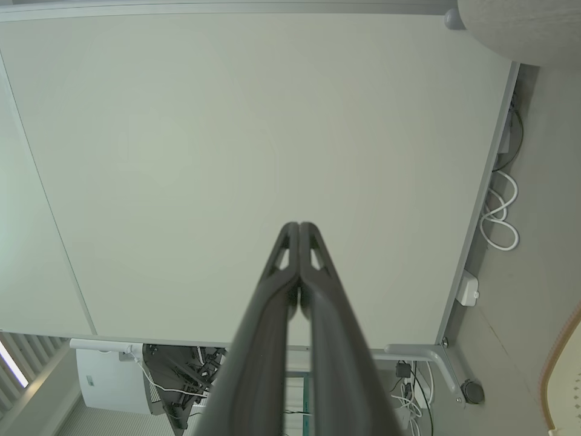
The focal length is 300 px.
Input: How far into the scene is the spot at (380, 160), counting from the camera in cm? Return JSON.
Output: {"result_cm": 71.5}
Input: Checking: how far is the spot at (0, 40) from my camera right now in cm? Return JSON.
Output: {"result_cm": 63.8}
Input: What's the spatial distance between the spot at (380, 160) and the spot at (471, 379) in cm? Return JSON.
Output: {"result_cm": 74.8}
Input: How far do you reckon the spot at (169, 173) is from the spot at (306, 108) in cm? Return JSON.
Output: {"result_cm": 38.0}
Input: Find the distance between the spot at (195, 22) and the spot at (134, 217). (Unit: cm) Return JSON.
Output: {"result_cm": 51.1}
